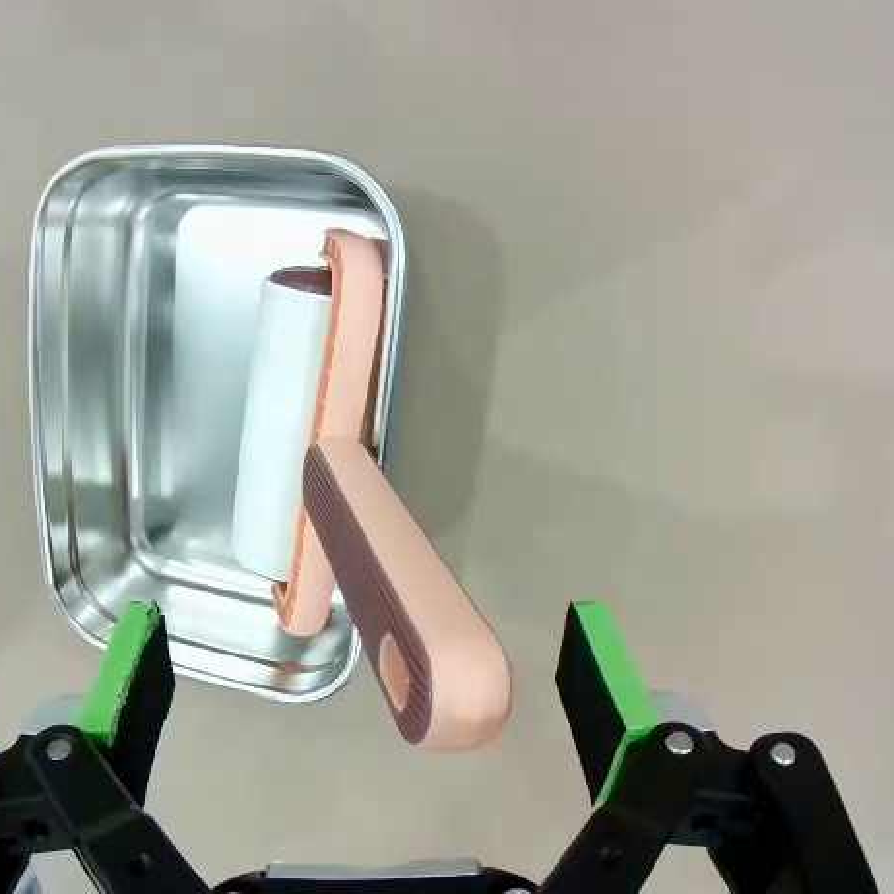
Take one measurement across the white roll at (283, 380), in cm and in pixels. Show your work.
True span: about 10.4 cm
Edge pixels: (257, 572), (300, 266)
Span in pixels = sqrt((300 - 257)^2 + (572 - 266)^2) = 309 px
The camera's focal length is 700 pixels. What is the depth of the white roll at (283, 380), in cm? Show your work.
Distance = focal length * true span / span in pixels = 700 * 10.4 / 309 = 23.6 cm
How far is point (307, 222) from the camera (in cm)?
24.7
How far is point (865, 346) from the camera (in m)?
0.215
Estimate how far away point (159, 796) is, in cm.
34.9
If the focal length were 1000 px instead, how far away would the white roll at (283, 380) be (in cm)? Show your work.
Distance = focal length * true span / span in pixels = 1000 * 10.4 / 309 = 33.7 cm
